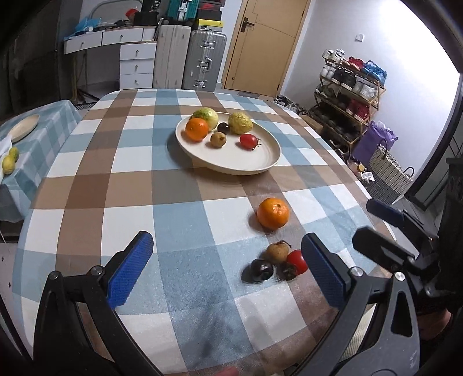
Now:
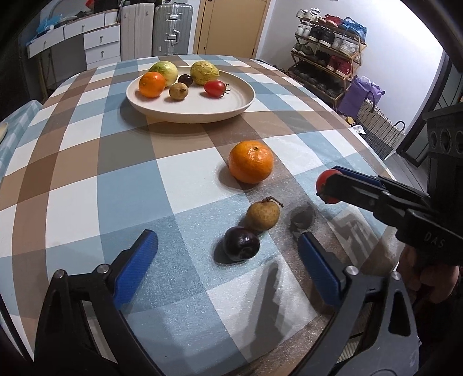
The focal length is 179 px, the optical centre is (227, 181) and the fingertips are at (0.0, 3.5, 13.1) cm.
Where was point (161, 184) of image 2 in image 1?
[206, 221]
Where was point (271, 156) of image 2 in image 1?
[288, 210]
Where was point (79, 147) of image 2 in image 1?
[132, 174]
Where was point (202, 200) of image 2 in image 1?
[236, 237]
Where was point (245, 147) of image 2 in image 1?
[271, 203]
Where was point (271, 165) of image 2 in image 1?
[287, 216]
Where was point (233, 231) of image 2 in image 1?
[256, 261]
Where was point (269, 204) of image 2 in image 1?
[282, 245]
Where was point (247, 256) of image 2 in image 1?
[264, 278]
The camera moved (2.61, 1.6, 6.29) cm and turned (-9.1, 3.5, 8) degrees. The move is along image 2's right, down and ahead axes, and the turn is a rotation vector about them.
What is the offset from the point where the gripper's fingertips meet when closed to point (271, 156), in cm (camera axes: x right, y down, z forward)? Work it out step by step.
Match in image 1: (288, 210)
Lens distortion: too large to triangulate
Estimated depth: about 16.0 cm
Right of the camera: about 4.1 cm
Down from the camera: about -2.3 cm
Offset = (right, down, depth) - fingertips = (4.1, -2.3, 16.0) - (0.0, 3.5, 13.1) = (4.1, -5.8, 2.9) cm
Would the fingertips close on that exact spot? no
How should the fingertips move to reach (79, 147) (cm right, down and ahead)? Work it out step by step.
Match in image 1: (132, 174)
Lens distortion: too large to triangulate
Estimated depth: about 16.1 cm
Right of the camera: about -18.2 cm
Down from the camera: about -4.2 cm
Offset = (right, down, depth) - fingertips = (-18.2, -4.2, 16.1) - (0.0, 3.5, 13.1) = (-18.2, -7.7, 3.0) cm
Would the fingertips close on that exact spot? no
